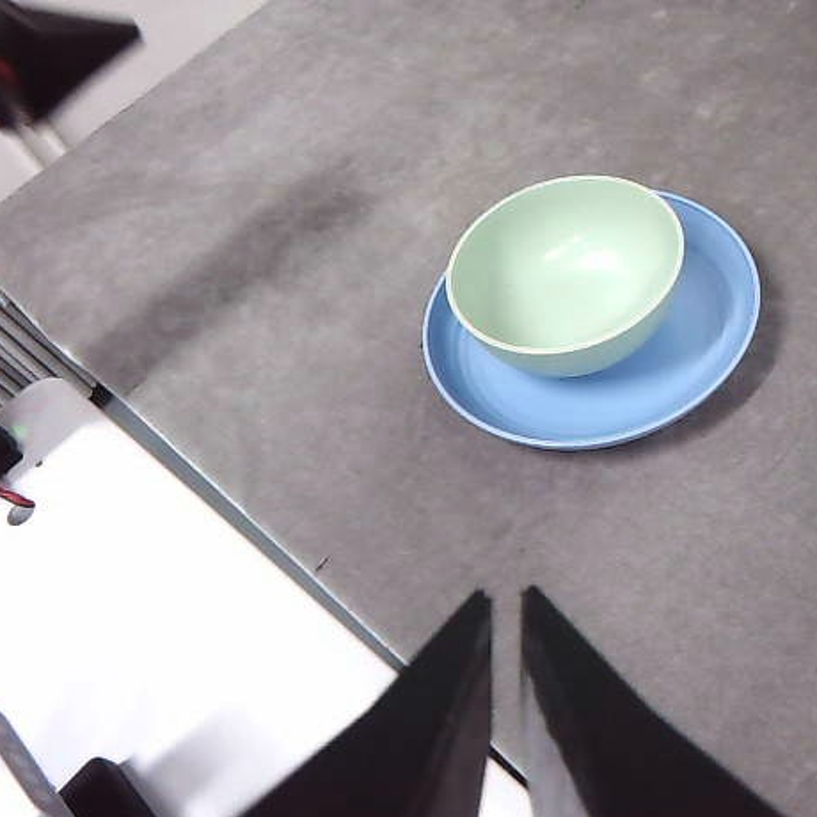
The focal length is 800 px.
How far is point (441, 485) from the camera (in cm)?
45.7
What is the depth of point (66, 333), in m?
0.612
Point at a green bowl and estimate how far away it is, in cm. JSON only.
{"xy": [562, 279], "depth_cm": 50.2}
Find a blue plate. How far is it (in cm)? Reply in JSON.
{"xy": [608, 407], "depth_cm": 44.8}
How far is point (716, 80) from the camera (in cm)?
59.4
